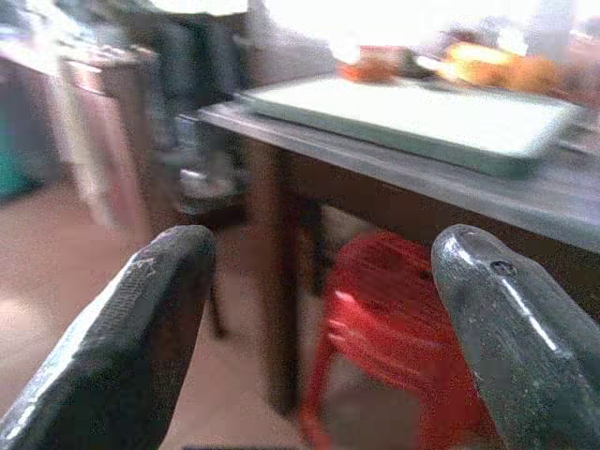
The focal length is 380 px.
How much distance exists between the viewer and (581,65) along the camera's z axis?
0.569 m

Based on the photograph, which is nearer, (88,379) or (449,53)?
(88,379)

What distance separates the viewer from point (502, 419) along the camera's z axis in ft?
0.220

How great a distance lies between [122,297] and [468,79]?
0.656 m

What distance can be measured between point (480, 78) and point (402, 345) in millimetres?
426

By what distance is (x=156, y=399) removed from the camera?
0.067 m

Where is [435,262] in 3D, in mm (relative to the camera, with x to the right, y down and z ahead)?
(35, 10, 100)

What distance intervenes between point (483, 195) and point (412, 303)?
27.5cm

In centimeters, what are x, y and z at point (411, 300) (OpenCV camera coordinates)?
(15.9, 11.1, 56.3)

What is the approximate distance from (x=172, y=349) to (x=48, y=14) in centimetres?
143.7

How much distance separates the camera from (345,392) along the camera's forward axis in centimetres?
92.7

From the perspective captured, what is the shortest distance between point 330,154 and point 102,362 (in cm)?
36.5

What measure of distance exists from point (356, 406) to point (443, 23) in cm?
88.6

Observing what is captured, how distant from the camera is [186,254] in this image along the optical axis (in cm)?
7.7

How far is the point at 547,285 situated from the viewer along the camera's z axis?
0.067 metres

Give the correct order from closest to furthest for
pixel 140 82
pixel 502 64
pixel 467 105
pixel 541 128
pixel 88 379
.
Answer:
pixel 88 379
pixel 541 128
pixel 467 105
pixel 502 64
pixel 140 82

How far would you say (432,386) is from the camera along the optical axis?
532mm

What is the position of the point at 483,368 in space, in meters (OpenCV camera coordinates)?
(0.034, 0.028, 0.073)

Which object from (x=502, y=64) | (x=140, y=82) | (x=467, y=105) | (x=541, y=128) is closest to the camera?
(x=541, y=128)

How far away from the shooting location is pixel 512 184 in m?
0.338

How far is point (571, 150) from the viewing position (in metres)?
0.399

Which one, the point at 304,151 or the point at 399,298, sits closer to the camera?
the point at 304,151
